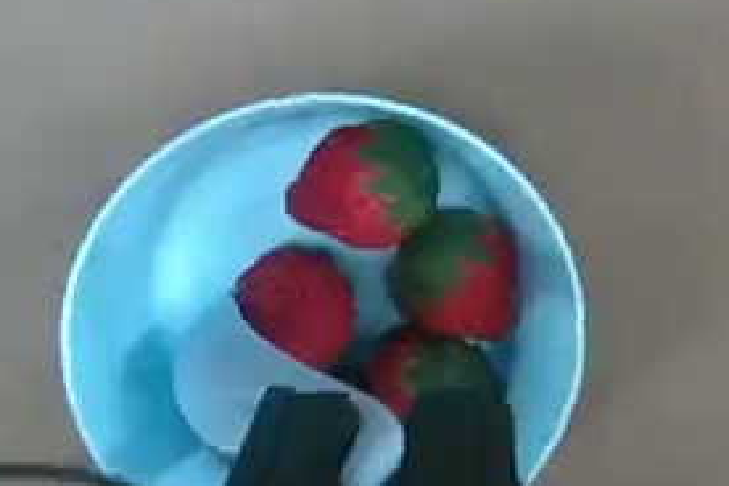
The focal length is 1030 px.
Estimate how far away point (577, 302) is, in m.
0.235
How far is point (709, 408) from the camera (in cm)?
30.1
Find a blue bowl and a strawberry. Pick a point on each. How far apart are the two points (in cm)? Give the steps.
Blue bowl: pixel (194, 215), depth ≈ 25.9 cm
Strawberry: pixel (365, 188), depth ≈ 24.0 cm
Gap across the image ≈ 4.6 cm
Depth gap = 25.9 - 24.0 = 1.9 cm
Distance = √(gap across the image² + depth gap²) = √(4.6² + 1.9²) = 5.0 cm
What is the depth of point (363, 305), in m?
0.271
